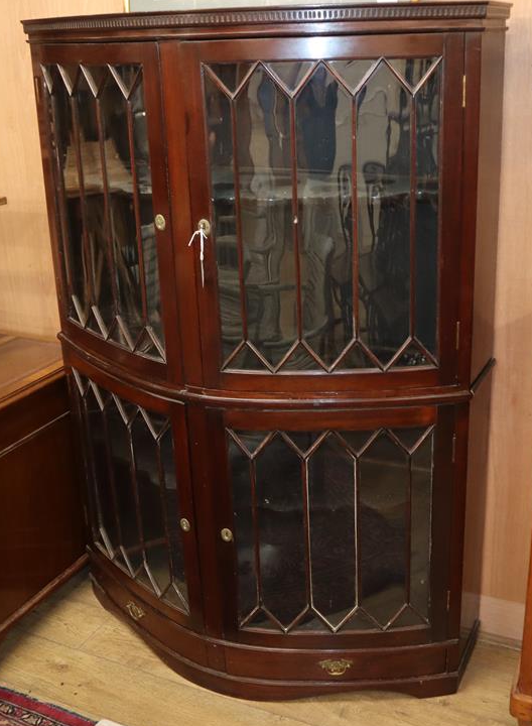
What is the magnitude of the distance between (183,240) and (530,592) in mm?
963

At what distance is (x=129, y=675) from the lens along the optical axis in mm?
2022

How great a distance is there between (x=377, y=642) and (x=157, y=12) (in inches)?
52.1

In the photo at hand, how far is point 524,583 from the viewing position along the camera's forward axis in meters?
2.04

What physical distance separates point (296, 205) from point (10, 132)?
1090mm

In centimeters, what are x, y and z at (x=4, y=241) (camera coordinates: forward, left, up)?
(238, 73, 34)

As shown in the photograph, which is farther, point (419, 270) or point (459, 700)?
point (459, 700)

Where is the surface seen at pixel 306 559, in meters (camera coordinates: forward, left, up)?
(1.78, -0.08, -0.41)

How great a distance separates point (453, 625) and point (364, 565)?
25 cm

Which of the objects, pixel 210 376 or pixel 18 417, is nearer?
pixel 210 376

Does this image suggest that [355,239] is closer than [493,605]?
Yes

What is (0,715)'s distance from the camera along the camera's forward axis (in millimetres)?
1916

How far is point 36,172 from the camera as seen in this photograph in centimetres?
225

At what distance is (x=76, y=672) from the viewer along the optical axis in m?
2.04

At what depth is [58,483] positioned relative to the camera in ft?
7.14

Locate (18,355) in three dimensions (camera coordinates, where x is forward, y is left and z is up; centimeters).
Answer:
(225, 65, 2)

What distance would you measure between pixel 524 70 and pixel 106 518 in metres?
1.38

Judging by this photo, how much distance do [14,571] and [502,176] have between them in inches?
56.8

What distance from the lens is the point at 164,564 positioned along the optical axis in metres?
1.95

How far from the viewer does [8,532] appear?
204 centimetres

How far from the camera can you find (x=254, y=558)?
1802mm
